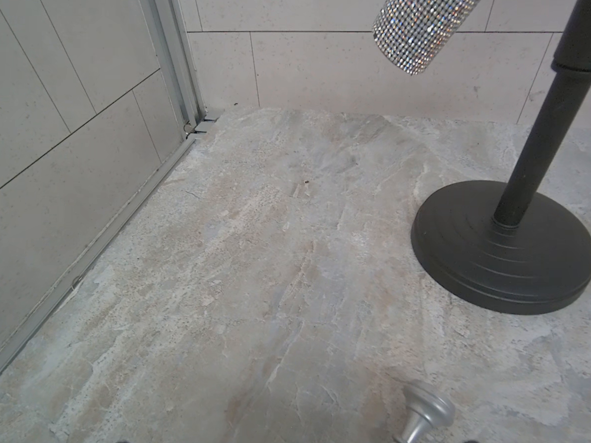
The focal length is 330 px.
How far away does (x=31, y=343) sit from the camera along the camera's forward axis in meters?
0.209

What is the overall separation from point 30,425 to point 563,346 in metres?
0.296

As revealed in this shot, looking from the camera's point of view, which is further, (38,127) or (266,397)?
(38,127)

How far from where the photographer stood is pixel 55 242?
286mm

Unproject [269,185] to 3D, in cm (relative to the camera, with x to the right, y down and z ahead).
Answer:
(-2.4, -2.8, 30.6)

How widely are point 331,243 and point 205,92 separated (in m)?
0.288

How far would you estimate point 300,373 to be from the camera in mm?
177

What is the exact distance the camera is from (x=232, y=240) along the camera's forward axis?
10.20 inches

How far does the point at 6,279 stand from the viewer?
0.253 meters

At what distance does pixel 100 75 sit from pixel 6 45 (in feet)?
0.246

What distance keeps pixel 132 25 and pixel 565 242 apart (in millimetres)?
402

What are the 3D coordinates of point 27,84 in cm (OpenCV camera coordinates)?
(-20.1, -9.4, 26.3)

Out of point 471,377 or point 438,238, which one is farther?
point 438,238

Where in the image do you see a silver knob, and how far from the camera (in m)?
[418,428], 0.140 m

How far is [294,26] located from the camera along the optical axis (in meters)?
0.387

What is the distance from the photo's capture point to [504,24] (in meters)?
0.340

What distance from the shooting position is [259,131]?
0.382 m

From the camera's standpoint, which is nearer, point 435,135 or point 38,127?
point 38,127
